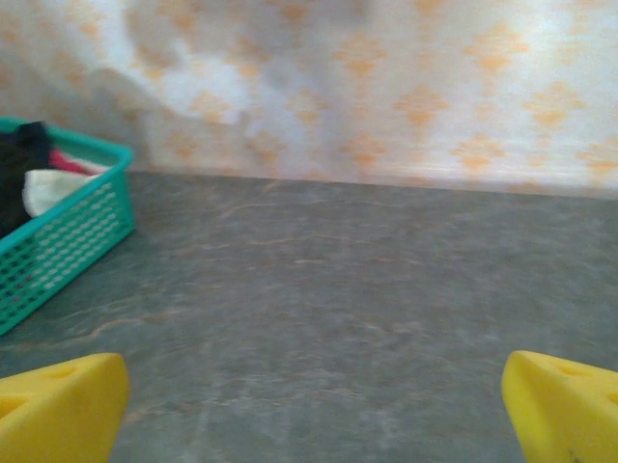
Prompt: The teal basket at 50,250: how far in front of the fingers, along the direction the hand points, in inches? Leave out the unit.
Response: 11.0

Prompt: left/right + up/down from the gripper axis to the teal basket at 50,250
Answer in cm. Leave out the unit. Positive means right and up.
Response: (-27.9, -12.2)

